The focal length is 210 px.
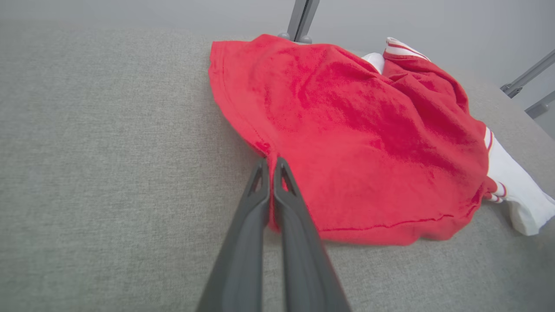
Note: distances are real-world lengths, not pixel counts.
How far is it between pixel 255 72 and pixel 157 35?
6.46 inches

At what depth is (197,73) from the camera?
23.9cm

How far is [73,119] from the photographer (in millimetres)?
175

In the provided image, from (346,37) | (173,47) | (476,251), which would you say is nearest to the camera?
(476,251)

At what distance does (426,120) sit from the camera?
0.218m

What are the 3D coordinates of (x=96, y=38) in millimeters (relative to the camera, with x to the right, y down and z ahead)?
(-223, -138, 250)

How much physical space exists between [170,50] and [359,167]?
0.850 ft

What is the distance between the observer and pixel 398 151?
207mm

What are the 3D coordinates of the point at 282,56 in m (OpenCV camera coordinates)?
(0.007, -0.105, 0.237)

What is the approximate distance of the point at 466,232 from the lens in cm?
19.7

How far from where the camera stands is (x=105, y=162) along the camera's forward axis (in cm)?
16.0

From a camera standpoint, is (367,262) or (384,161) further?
(384,161)

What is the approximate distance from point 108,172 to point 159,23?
0.548m

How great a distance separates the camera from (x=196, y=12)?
537 mm

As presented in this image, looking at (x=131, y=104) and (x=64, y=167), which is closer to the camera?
(x=64, y=167)

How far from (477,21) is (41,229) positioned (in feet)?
3.459

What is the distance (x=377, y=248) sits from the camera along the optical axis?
17.1cm

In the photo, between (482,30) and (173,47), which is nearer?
(173,47)

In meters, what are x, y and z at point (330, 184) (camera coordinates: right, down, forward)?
(0.043, 0.028, 0.172)

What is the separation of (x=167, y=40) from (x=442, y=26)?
0.808 m

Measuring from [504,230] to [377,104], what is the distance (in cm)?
19.0

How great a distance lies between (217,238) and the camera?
148 millimetres

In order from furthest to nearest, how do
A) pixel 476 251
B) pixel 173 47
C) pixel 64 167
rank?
pixel 173 47 > pixel 476 251 > pixel 64 167
